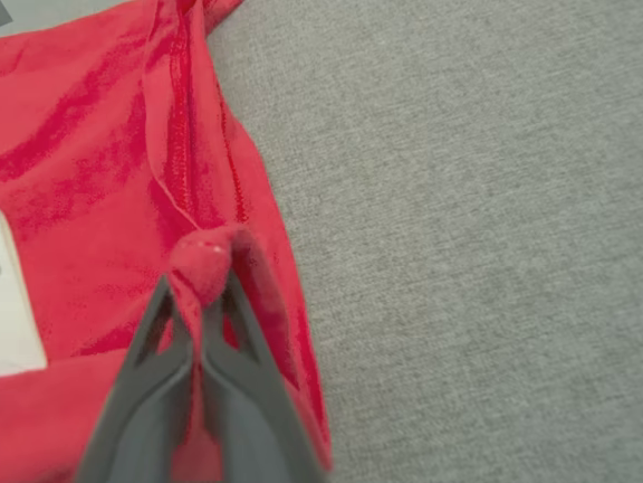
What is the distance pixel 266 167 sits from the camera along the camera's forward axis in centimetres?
20.2

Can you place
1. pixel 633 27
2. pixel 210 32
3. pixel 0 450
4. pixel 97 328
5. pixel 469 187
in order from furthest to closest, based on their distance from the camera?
1. pixel 210 32
2. pixel 633 27
3. pixel 469 187
4. pixel 97 328
5. pixel 0 450

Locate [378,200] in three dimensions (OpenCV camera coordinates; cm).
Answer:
(1.8, -1.3, 18.7)

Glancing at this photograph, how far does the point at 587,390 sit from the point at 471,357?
2.5cm

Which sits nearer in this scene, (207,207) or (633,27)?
(207,207)

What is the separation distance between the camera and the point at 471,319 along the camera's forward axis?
16.1 cm

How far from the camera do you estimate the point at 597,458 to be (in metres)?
0.140

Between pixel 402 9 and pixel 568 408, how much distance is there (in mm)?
173

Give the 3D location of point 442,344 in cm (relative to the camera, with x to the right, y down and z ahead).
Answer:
(3.1, 2.7, 15.8)

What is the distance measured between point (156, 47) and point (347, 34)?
8.3 centimetres

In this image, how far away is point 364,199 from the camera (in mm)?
188

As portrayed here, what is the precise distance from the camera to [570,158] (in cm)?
18.8

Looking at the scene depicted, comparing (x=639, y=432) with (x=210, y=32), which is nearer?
(x=639, y=432)

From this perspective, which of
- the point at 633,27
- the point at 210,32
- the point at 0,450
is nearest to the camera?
the point at 0,450

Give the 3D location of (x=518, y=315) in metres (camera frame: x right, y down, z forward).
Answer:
(0.049, 0.019, 0.160)

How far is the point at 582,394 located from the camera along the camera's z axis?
0.484 ft

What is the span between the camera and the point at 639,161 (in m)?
0.184

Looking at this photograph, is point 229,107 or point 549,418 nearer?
point 549,418

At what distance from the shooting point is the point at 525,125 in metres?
0.198

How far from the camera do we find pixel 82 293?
0.572 feet

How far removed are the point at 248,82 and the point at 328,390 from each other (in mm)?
139

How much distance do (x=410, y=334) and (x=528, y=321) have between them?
0.095ft

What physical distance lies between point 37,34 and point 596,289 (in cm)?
27.3
